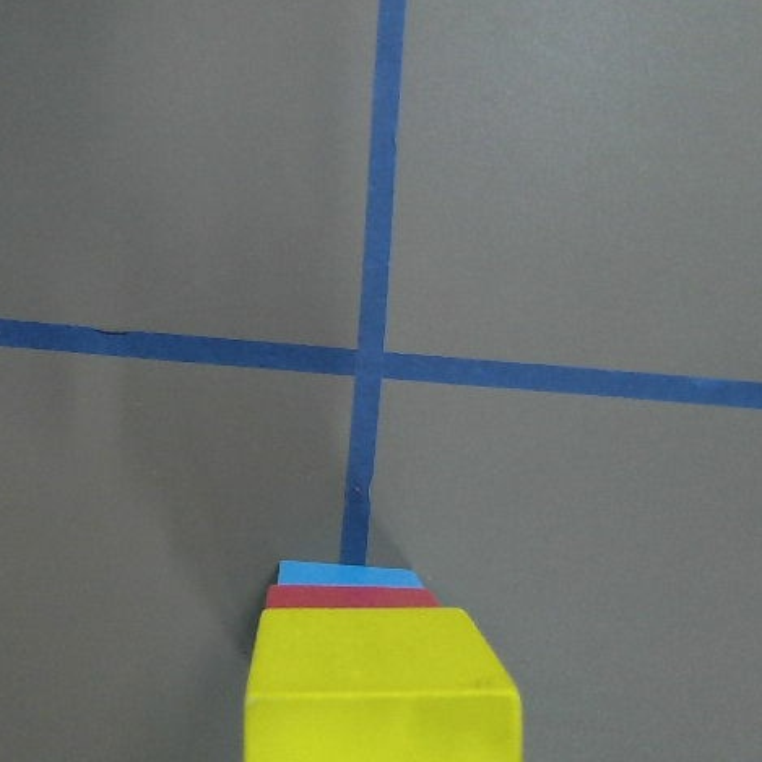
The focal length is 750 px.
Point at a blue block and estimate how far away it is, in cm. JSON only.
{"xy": [351, 574], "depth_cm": 27.2}
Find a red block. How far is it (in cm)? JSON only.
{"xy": [290, 595], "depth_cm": 22.1}
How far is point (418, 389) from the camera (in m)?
0.283
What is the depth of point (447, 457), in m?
0.283
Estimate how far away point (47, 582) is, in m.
0.279
